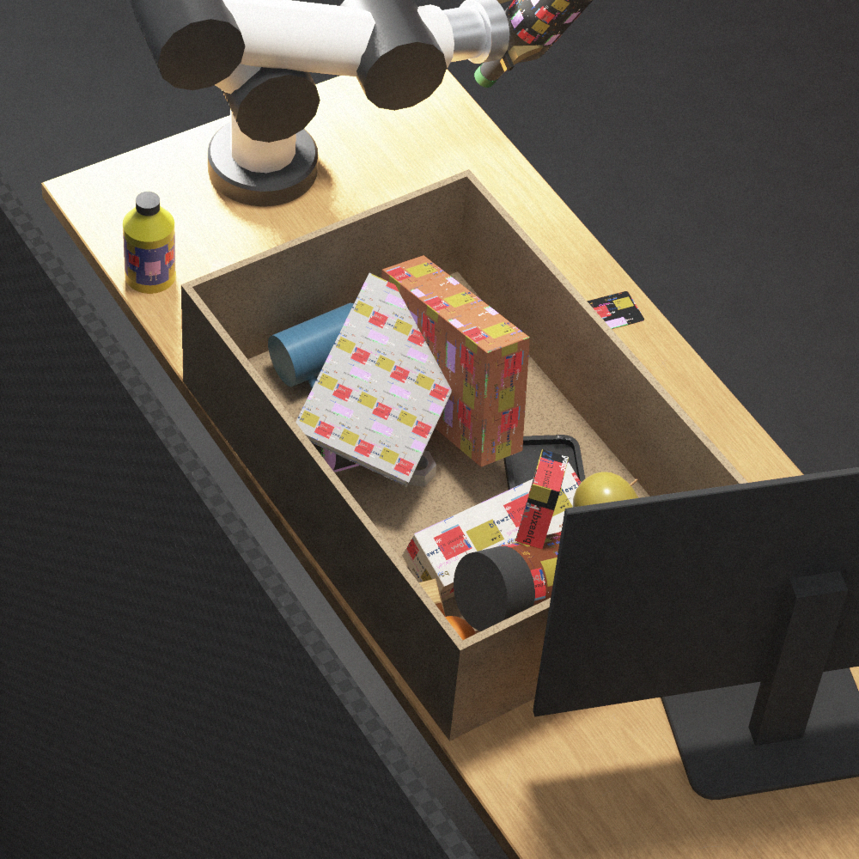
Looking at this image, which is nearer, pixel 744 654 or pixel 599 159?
pixel 744 654

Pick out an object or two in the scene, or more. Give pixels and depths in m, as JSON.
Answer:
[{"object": "box", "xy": [469, 360], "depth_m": 2.895}]

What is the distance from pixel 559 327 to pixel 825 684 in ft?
1.763

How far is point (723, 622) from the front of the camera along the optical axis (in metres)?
2.635

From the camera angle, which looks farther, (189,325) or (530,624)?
(189,325)

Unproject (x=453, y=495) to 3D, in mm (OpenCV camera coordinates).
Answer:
(28, 77, 2999)

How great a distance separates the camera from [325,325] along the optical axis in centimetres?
306.2

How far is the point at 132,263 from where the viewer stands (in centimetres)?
315.2

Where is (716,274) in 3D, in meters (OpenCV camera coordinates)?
(0.511, -0.276, 4.534)

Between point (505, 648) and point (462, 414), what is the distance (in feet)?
1.152

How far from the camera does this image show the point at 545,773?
108.64 inches

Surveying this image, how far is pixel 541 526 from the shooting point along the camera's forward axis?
2765 millimetres

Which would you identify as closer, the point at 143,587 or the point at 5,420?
the point at 143,587

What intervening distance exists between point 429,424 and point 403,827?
3.040 ft

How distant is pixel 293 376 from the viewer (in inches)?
120.13

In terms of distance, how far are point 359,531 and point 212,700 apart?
0.399 m

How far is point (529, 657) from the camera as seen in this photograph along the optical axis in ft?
9.015

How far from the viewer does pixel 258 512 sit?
412.3 centimetres
